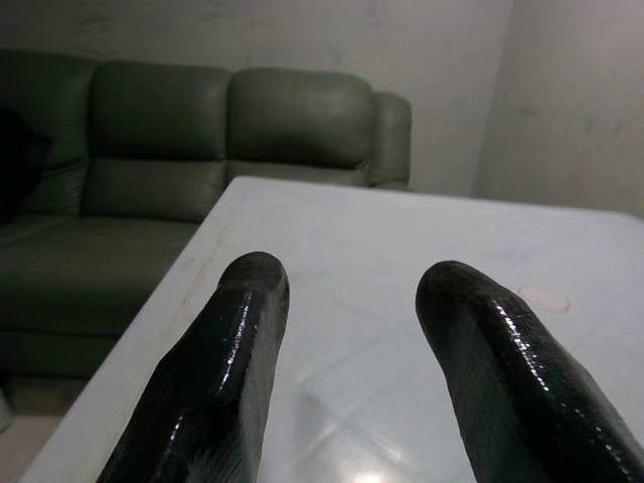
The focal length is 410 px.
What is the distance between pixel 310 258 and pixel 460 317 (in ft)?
1.313

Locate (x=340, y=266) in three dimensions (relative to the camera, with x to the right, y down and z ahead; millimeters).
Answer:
(14, 30, 463)

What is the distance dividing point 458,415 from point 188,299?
1.073 ft

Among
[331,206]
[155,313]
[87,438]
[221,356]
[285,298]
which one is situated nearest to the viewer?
[221,356]

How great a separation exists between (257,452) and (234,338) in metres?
0.022

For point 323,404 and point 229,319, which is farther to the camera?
point 323,404

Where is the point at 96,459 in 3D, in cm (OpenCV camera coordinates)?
(-12.2, 11.6, 21.3)

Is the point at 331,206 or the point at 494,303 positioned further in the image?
the point at 331,206

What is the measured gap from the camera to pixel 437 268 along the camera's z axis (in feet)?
0.329

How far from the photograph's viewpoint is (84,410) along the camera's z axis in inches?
9.53

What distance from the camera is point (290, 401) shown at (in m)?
0.265

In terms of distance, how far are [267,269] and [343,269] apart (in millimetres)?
367

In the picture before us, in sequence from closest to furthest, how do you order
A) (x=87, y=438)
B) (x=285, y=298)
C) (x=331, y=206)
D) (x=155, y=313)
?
(x=285, y=298) → (x=87, y=438) → (x=155, y=313) → (x=331, y=206)

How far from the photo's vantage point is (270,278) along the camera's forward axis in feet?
0.284

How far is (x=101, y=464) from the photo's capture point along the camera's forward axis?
21.1 cm

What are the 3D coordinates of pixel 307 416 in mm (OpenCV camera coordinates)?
(-13, 111, 256)

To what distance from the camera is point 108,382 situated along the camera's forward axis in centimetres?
26.4

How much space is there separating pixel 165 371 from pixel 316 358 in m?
0.255

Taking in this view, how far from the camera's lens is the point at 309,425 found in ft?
0.817

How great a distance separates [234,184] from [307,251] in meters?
0.394

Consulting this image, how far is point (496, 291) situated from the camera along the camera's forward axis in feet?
0.259

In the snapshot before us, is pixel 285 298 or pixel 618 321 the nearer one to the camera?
pixel 285 298

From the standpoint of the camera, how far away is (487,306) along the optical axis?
0.246ft
